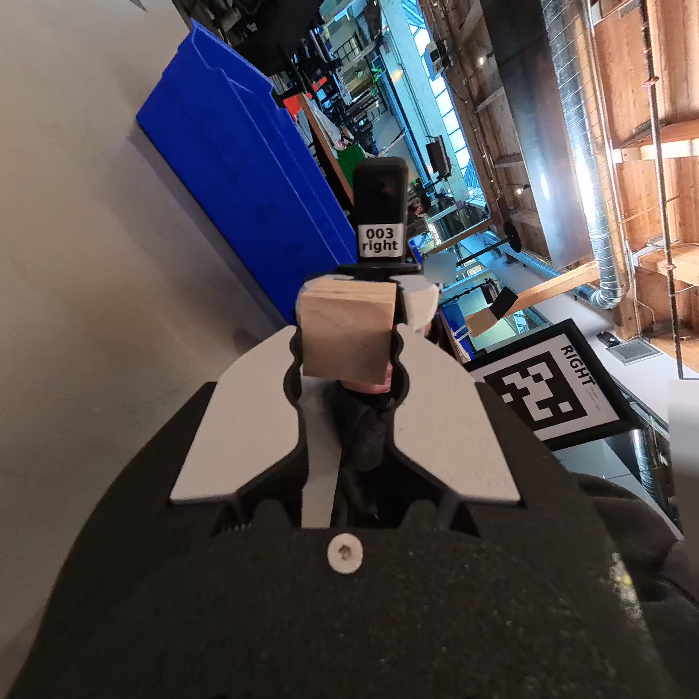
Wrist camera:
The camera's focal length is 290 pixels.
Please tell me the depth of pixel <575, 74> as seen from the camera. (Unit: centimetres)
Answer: 262.4 centimetres
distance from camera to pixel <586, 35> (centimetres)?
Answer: 250.5 centimetres
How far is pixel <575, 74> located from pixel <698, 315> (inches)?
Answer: 114.5 inches
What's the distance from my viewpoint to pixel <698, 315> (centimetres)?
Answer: 330.9 centimetres
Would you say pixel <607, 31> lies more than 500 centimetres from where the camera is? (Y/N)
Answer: N
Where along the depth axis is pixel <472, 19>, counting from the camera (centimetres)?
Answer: 429.8 centimetres
